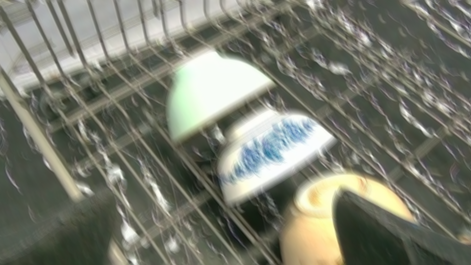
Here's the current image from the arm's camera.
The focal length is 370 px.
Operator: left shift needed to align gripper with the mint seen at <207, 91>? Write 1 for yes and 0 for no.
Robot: 1
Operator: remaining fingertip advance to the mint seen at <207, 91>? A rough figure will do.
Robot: Ignoring sideways offset, the mint seen at <207, 91> is ahead of the fingertips along the approach axis by 17 centimetres.
